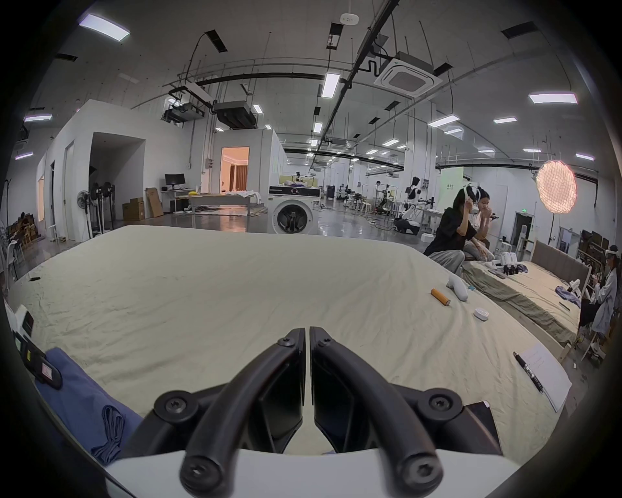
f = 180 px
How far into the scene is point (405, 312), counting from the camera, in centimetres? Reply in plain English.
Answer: In this image, the depth of point (405, 312) is roughly 39.5 centimetres.
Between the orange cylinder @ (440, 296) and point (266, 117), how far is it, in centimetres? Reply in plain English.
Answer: In the real scene, point (266, 117) and the orange cylinder @ (440, 296) are separated by 978.8 centimetres, point to point.
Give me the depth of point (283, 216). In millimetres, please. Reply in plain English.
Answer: Looking through the camera, point (283, 216) is about 2126 millimetres away.
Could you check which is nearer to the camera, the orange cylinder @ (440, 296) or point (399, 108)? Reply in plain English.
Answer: Of the orange cylinder @ (440, 296) and point (399, 108), the camera is closer to the orange cylinder @ (440, 296).
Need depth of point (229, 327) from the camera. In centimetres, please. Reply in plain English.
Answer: From the viewpoint of this photo, point (229, 327) is 30.7 centimetres away.
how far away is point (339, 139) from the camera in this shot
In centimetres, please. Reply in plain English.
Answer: In this image, the depth of point (339, 139) is roughly 729.5 centimetres.
